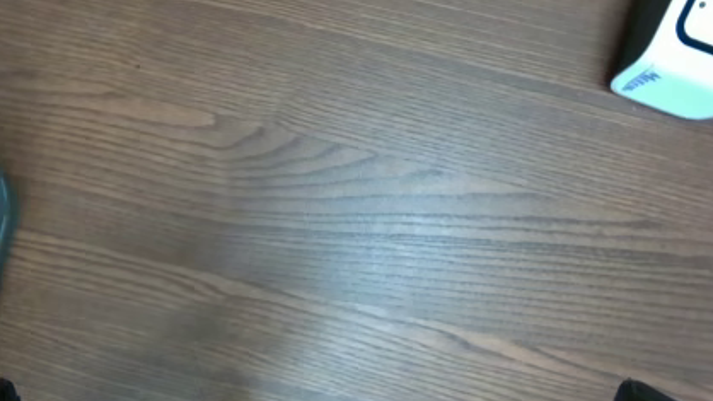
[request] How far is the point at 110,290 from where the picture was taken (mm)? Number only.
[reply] 412
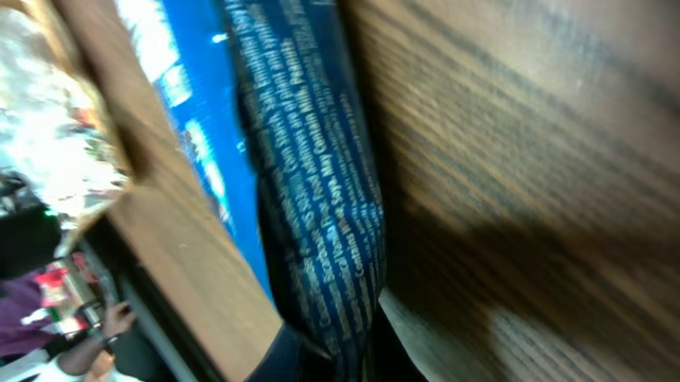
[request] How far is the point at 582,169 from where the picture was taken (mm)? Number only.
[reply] 62
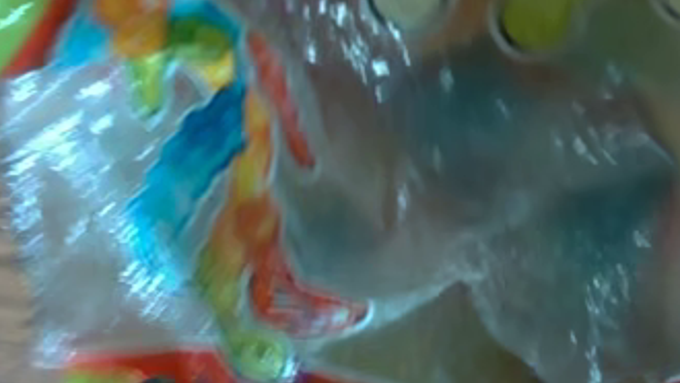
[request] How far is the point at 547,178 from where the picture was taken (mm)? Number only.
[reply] 89
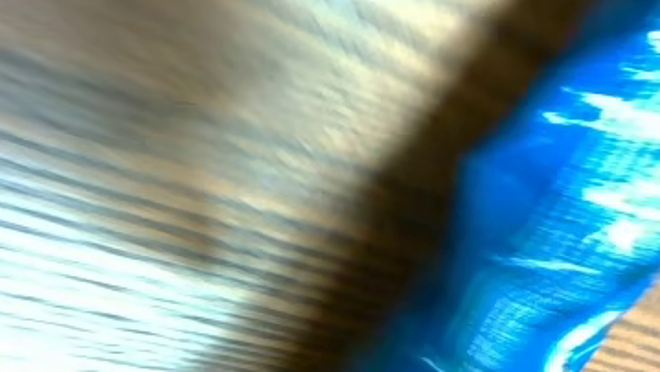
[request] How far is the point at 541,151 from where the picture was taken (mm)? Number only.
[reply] 100
